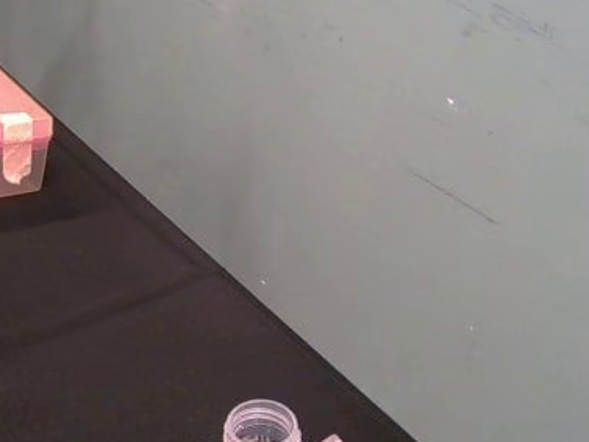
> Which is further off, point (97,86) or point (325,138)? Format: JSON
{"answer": "point (97,86)"}
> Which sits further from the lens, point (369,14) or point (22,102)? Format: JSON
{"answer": "point (369,14)"}
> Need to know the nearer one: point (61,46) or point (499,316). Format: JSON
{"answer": "point (499,316)"}
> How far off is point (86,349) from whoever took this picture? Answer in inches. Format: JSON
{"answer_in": 12.1}
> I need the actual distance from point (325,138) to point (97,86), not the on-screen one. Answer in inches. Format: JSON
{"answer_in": 18.5}
